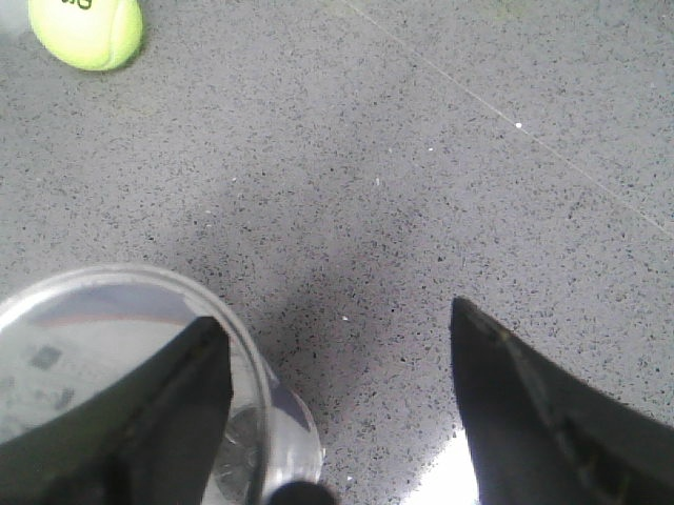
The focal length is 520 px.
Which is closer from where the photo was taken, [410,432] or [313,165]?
[410,432]

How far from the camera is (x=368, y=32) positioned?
38.5 centimetres

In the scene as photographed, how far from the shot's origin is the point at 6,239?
13.56 inches

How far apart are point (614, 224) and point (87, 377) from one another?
316 mm

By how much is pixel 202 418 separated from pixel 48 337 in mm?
58

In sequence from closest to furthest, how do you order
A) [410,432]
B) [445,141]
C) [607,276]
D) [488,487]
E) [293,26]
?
[488,487] → [410,432] → [607,276] → [445,141] → [293,26]

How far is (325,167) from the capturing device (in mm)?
353

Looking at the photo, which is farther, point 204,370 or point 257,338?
point 257,338

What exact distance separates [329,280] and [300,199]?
5.9 centimetres

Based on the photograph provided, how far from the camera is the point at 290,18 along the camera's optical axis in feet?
1.281

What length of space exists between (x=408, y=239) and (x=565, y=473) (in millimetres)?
265

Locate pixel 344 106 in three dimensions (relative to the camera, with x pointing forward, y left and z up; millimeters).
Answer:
(367, -5, 87)

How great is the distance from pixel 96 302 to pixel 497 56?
330mm

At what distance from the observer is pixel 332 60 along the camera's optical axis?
1.241ft

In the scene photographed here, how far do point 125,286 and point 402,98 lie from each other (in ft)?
0.881

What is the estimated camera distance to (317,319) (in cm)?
32.2

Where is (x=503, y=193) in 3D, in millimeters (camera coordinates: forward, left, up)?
(344, -110, 24)

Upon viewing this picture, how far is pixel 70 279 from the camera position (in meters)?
0.148

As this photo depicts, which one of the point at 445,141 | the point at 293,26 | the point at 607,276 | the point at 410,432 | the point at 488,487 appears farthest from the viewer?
the point at 293,26

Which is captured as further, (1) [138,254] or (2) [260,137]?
(2) [260,137]

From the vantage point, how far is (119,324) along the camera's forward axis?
0.146 metres

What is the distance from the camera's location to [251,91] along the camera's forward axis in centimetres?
37.3

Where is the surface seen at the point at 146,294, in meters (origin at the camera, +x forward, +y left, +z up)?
(0.151, 0.055, -0.019)
